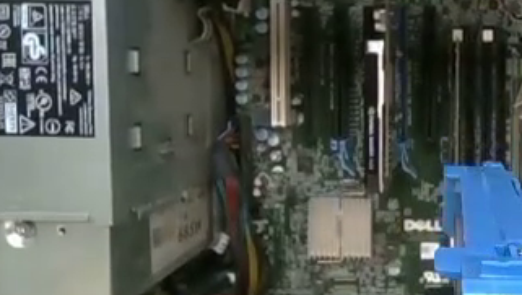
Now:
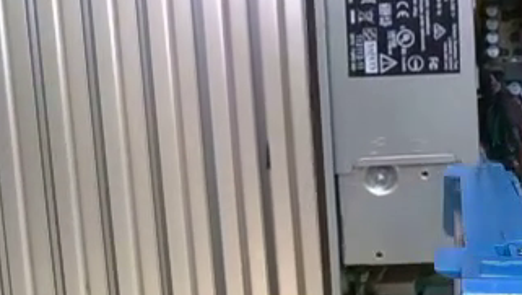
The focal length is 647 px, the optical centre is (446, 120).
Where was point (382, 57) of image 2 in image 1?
[22, 119]
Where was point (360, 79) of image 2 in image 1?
[0, 138]
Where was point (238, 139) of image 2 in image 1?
hidden
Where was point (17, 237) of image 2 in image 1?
out of view
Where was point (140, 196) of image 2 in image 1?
out of view
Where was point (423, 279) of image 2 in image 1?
out of view
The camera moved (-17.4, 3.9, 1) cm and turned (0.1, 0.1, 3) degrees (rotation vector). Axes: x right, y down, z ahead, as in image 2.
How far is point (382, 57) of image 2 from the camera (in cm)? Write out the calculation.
Same point in image 1: (22, 119)
Lens distortion: too large to triangulate
Depth ≈ 29.4 cm
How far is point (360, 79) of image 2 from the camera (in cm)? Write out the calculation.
Same point in image 1: (0, 138)
Lens distortion: too large to triangulate
Depth ≈ 29.5 cm
